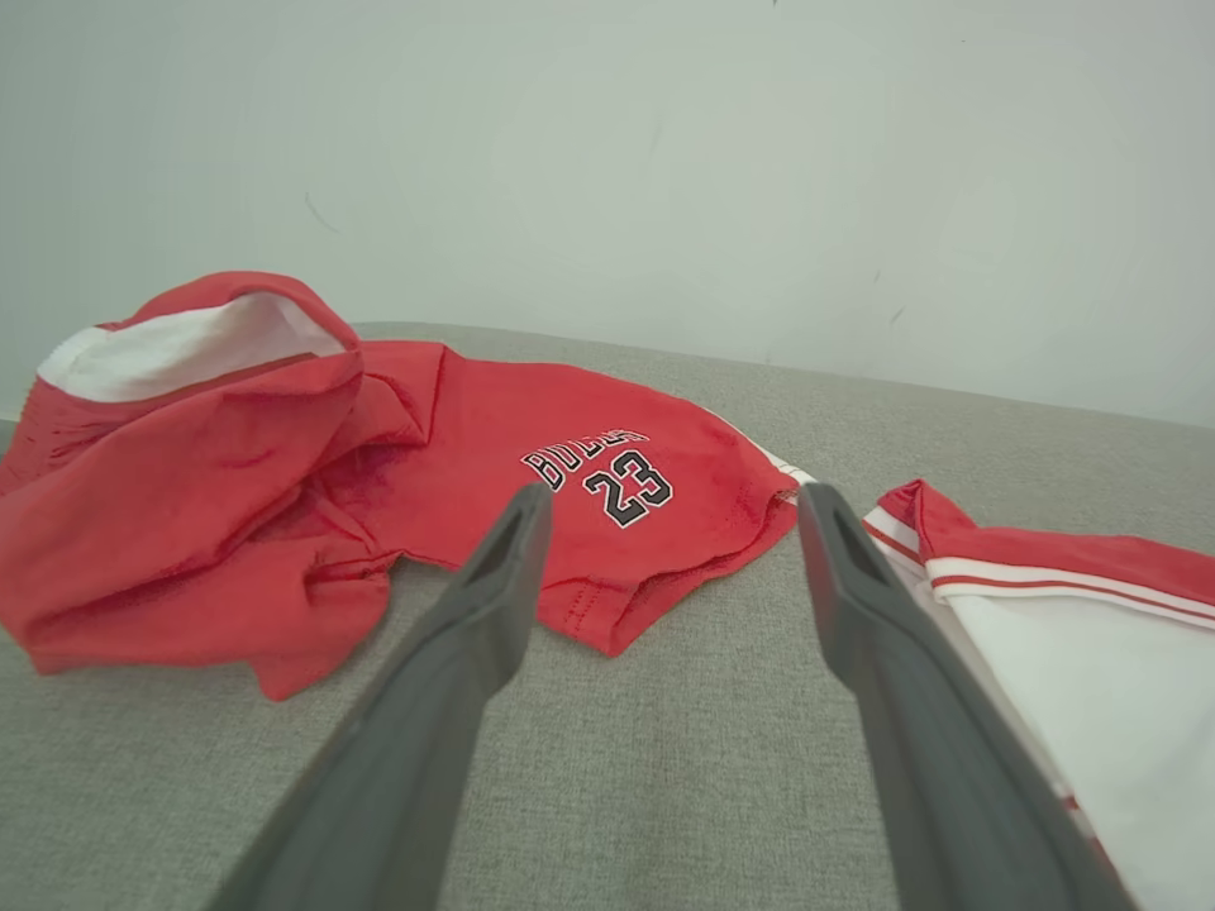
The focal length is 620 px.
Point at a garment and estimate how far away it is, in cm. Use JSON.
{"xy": [256, 453], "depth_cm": 21.0}
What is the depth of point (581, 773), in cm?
19.3
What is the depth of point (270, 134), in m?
0.550
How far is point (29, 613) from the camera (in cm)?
16.0
